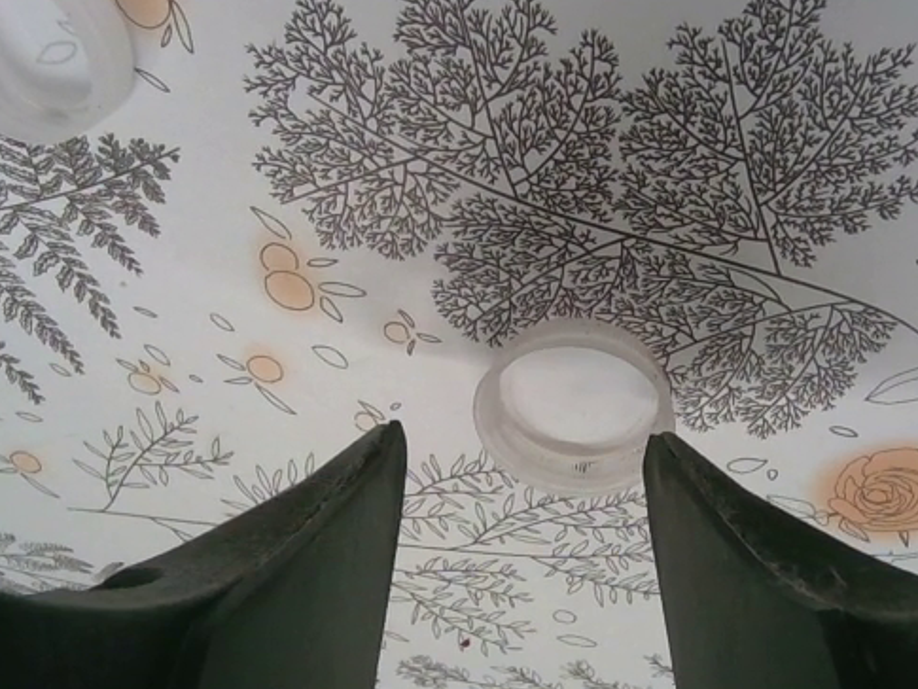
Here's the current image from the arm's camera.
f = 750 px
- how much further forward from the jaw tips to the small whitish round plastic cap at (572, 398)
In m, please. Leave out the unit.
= 0.017
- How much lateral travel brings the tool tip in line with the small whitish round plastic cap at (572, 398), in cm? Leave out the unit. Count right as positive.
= 1.1
